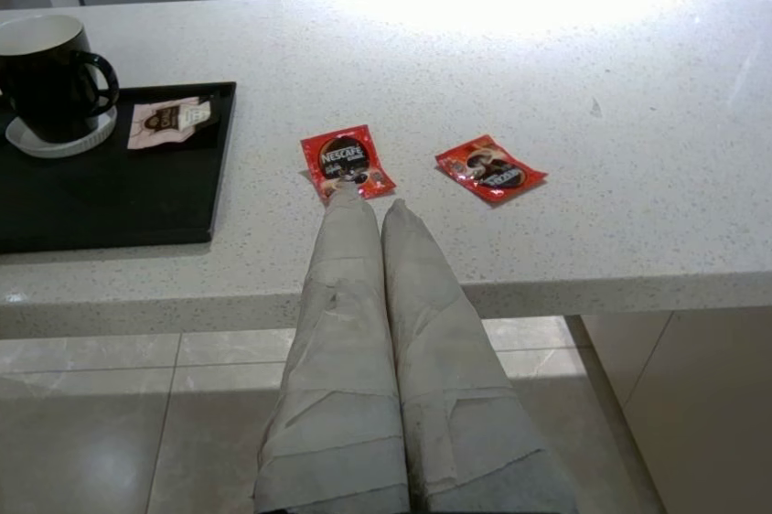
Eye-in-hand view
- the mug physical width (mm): 87
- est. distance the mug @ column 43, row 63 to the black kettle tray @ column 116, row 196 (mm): 130
